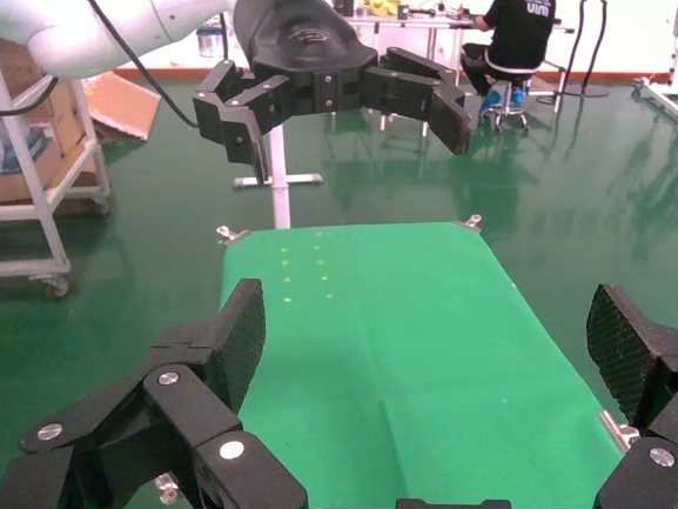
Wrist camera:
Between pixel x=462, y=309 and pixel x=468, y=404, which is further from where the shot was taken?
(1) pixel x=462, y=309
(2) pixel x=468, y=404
1
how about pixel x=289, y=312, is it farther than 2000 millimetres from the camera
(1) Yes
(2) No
2
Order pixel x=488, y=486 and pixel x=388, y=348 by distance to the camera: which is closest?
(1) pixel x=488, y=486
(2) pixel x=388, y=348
1
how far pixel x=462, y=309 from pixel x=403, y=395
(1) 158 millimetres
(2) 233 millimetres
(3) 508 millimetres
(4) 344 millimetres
2
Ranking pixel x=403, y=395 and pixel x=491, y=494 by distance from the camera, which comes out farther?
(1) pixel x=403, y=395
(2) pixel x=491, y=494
1
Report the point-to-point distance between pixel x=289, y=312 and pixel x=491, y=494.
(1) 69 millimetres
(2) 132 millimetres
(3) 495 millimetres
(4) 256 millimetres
3
